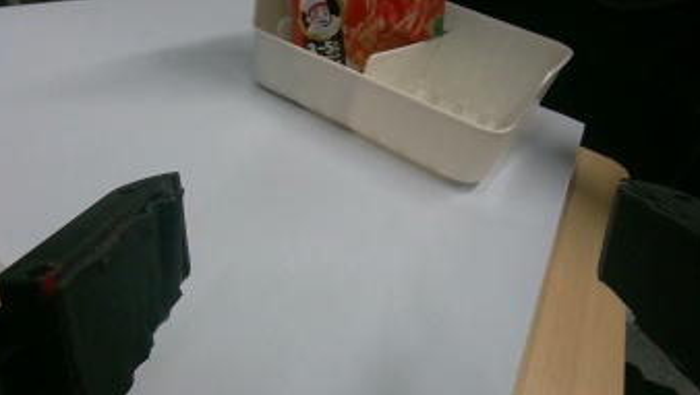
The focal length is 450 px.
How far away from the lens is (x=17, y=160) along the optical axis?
0.813 ft

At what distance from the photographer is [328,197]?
11.19 inches

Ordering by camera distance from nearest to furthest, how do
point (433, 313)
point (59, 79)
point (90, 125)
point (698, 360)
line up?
point (698, 360), point (433, 313), point (90, 125), point (59, 79)

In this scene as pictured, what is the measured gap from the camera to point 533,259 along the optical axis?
0.280 metres

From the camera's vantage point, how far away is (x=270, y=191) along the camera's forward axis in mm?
276

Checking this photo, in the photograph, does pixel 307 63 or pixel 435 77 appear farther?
pixel 435 77

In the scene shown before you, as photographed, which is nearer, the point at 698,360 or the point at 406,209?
the point at 698,360

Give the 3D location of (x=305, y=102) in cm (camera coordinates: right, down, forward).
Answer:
(-3.5, -7.6, 35.7)

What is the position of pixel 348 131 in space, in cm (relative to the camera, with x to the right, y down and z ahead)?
(-0.1, -5.3, 35.7)

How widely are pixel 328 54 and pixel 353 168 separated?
9.9 centimetres

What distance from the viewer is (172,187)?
8.1 cm

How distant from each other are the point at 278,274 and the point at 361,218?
70 millimetres

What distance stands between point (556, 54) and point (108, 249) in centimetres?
37.8

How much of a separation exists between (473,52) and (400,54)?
78 mm

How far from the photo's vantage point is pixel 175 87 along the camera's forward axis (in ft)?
1.156

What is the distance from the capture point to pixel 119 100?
32.0 cm

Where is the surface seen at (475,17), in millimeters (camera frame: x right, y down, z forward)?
(109, -157, 384)

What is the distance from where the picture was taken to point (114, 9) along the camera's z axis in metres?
0.454

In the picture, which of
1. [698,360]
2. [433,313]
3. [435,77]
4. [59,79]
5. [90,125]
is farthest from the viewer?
[435,77]

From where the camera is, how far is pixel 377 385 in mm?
190

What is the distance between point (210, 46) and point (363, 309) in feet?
1.064

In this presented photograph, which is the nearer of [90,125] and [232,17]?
[90,125]

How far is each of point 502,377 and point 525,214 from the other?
0.144 m
